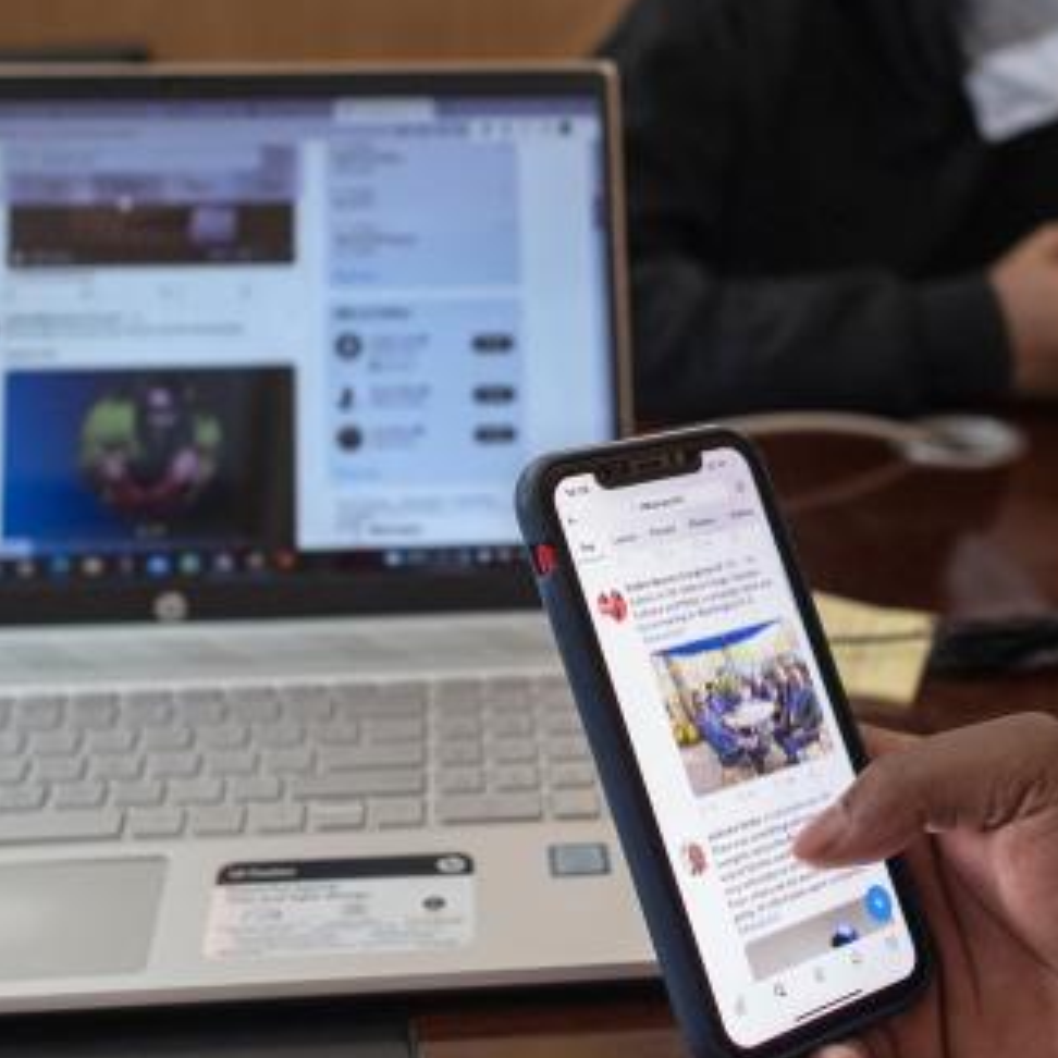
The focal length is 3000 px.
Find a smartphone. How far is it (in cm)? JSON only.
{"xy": [720, 742], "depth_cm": 74.2}
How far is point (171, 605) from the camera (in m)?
0.978
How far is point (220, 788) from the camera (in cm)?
86.8
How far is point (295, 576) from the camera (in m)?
0.981
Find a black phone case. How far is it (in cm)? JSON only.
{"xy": [635, 788], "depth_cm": 72.1}
